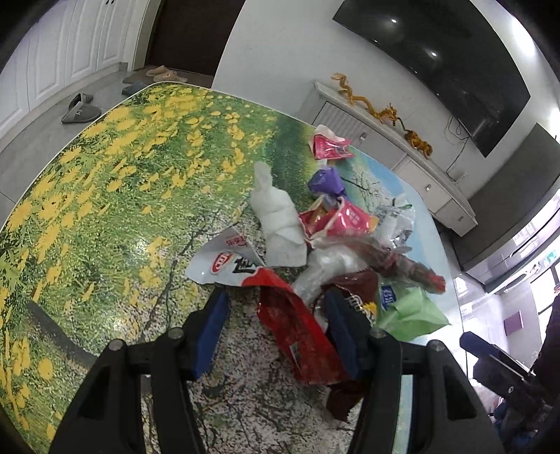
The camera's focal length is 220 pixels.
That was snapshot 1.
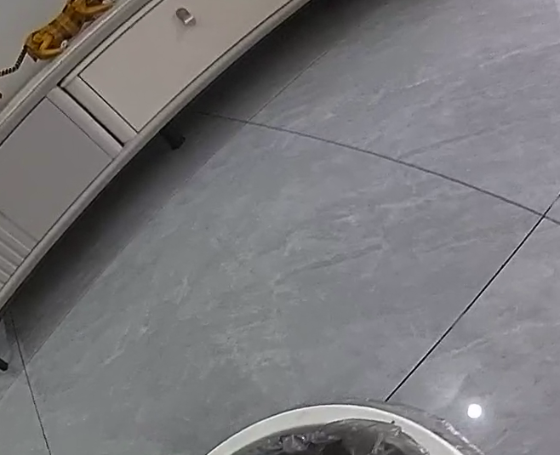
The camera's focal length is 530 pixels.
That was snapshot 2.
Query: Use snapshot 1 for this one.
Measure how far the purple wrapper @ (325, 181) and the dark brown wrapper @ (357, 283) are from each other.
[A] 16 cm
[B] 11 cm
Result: [B] 11 cm
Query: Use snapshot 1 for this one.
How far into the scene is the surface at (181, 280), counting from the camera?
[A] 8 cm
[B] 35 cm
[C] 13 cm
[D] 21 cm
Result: [C] 13 cm
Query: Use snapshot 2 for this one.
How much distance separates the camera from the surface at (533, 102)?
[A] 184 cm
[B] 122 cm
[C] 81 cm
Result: [C] 81 cm
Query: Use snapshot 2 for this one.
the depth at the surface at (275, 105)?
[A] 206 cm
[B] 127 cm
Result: [B] 127 cm
